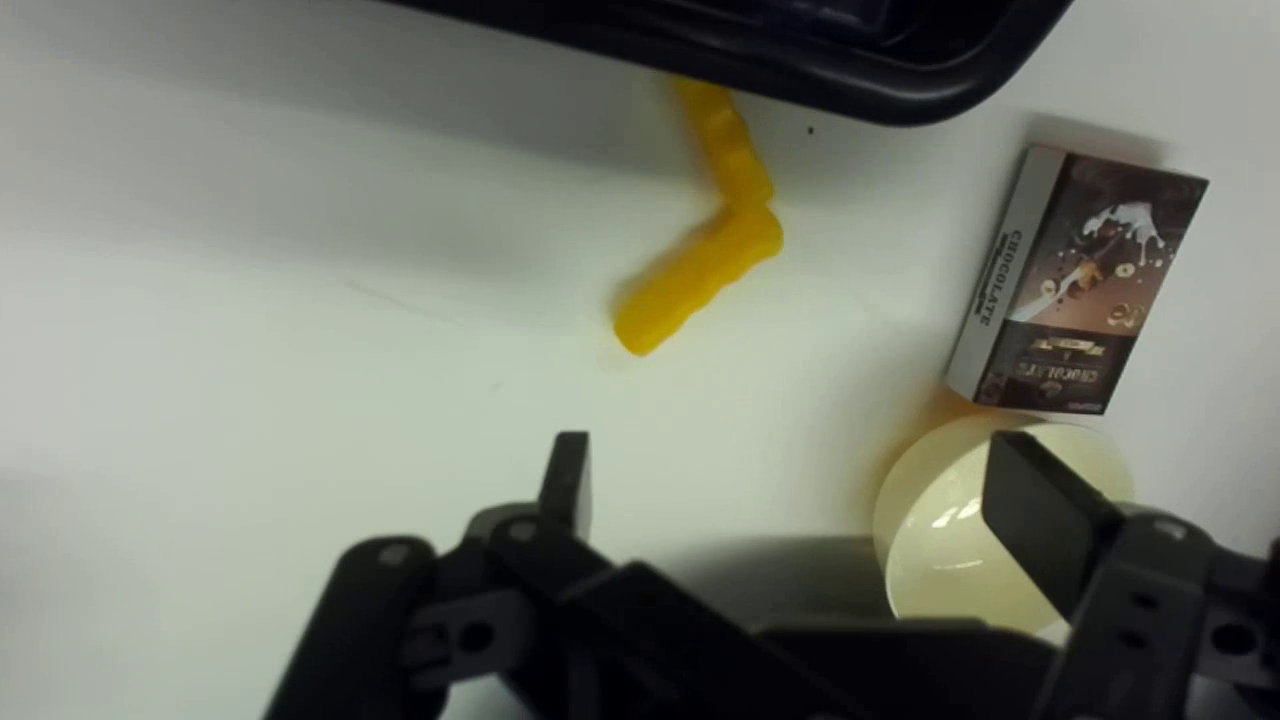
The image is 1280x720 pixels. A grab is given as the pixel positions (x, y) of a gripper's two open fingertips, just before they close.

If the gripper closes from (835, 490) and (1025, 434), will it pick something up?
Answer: No

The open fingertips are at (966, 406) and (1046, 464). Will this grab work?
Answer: No

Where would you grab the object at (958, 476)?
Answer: [[877, 462], [955, 522]]

